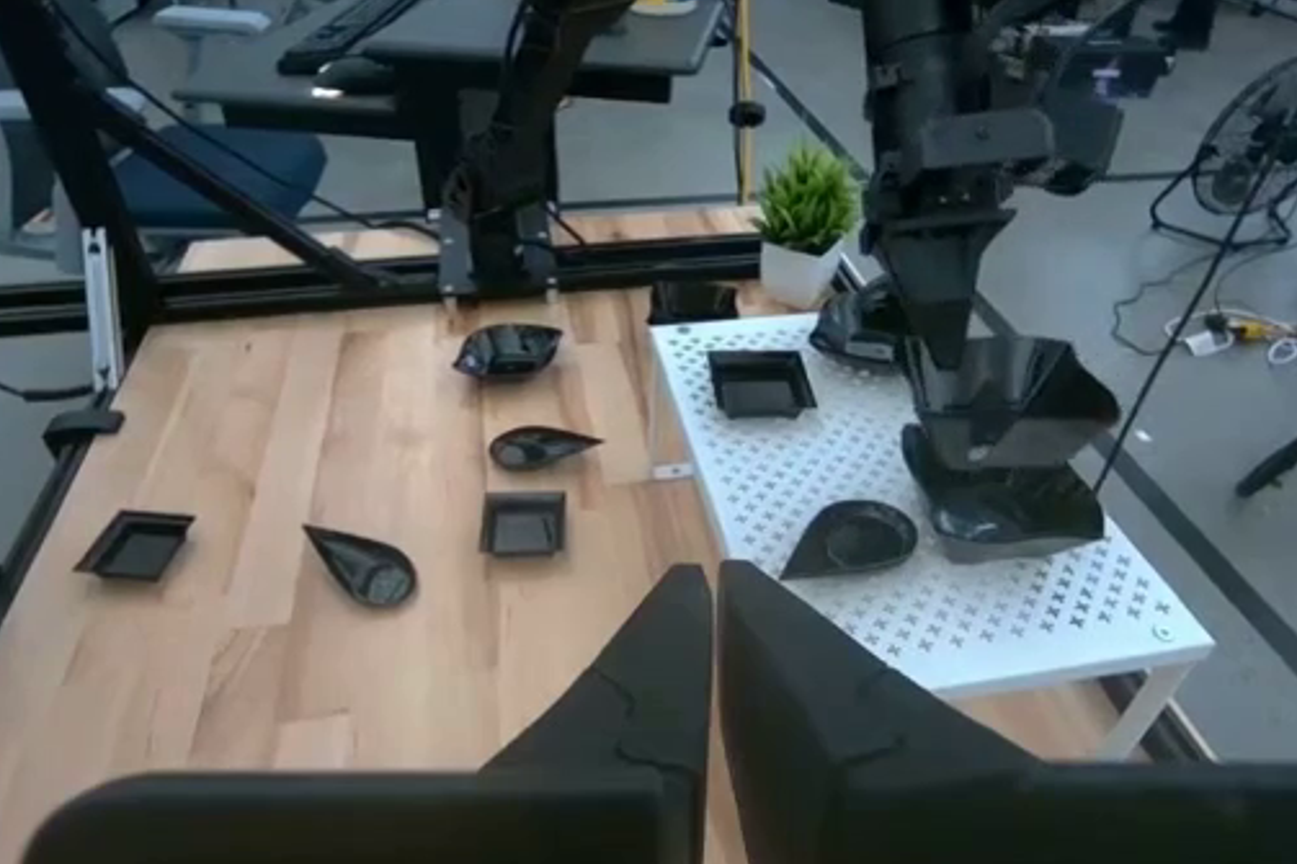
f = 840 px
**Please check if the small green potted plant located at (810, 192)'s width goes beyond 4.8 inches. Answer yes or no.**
no

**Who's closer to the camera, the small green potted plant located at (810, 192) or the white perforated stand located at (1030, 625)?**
the white perforated stand

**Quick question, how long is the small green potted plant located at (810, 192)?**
5.8 inches

